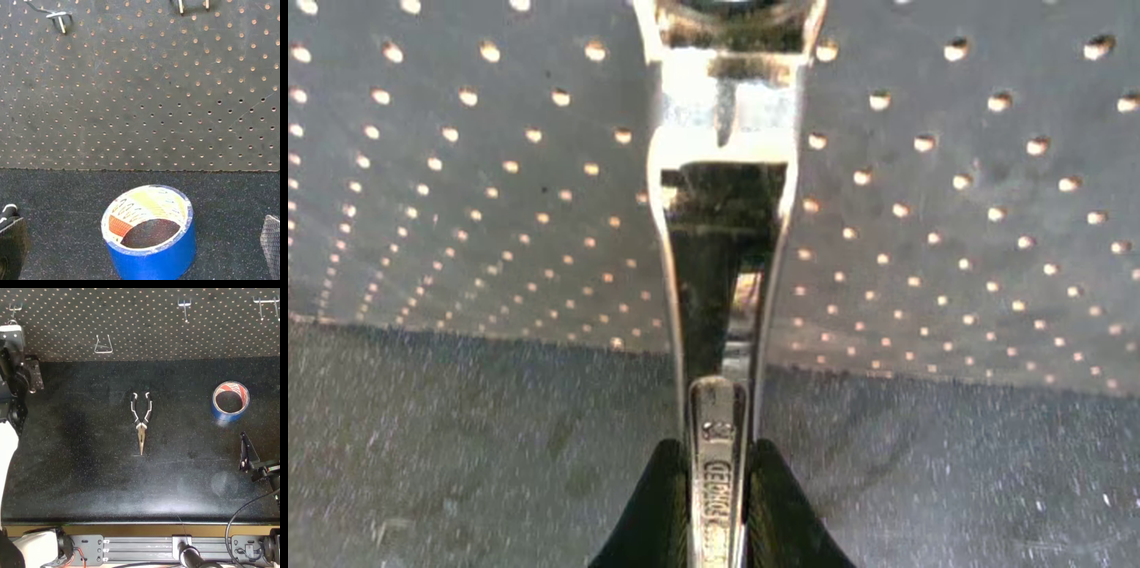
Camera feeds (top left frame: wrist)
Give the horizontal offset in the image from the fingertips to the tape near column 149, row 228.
Right: 3 millimeters.

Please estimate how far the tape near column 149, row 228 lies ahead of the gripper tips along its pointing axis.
About 141 millimeters.

